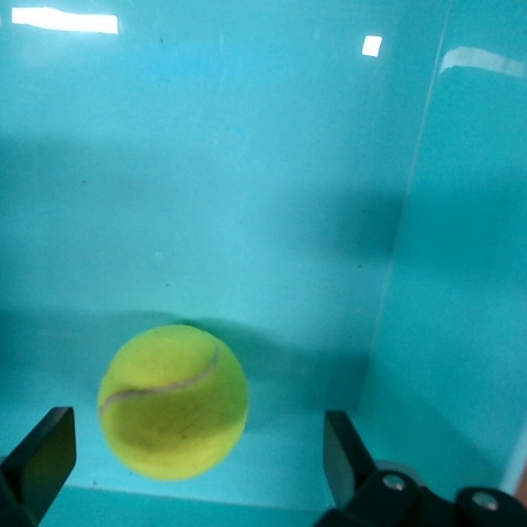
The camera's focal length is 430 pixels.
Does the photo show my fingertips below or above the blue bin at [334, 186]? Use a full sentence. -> The fingertips appear below the blue bin at [334, 186] in the photo.
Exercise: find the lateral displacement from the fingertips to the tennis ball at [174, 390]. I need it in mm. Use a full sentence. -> Compared with the fingertips, the tennis ball at [174, 390] sits off to the side by 11 millimetres left.
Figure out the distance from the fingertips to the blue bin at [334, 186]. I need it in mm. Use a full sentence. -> From the fingertips, the distance to the blue bin at [334, 186] comes to 111 millimetres.
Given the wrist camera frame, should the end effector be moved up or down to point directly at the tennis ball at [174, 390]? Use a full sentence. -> In the wrist camera frame, the gripper points at the tennis ball at [174, 390] by going up.
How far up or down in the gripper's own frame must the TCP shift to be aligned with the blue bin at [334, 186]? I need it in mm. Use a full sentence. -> The up/down offset of the blue bin at [334, 186] from the tool axis, in the tool frame, is 91 millimetres up.
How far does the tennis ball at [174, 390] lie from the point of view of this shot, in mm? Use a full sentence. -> From the lens, the tennis ball at [174, 390] is about 166 millimetres away.
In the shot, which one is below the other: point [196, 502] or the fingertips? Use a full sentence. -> Point [196, 502] appears below the fingertips in the shot.
